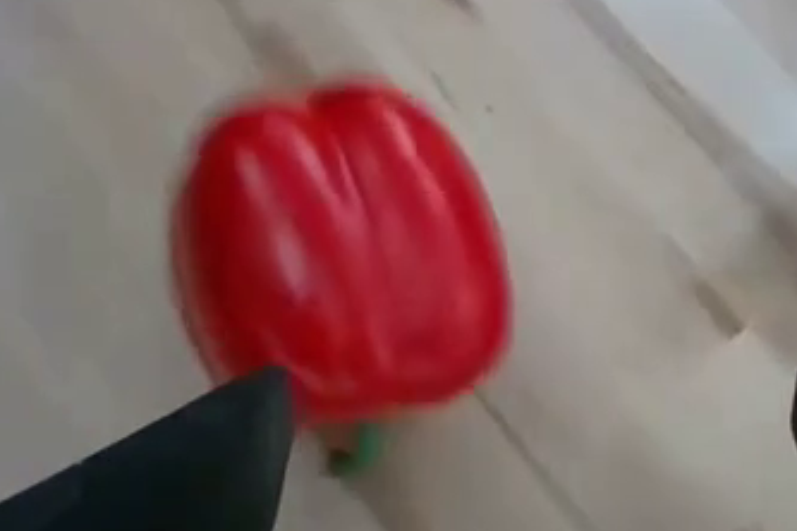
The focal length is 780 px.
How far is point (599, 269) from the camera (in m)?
0.253
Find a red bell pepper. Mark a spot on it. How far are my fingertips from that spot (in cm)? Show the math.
Where the fingertips would meet: at (563, 407), depth: about 10.9 cm
Red bell pepper: at (341, 276), depth: about 16.1 cm
Forward = object depth - fingertip depth = 16.1 - 10.9 = 5.2 cm
Right of the fingertips: about -4.1 cm
Down from the fingertips: about -1.8 cm
Distance = sqrt(forward^2 + right^2 + down^2) = sqrt(5.2^2 + (-4.1)^2 + (-1.8)^2) = 6.9 cm
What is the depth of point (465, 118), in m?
0.262
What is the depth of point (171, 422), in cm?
8.5
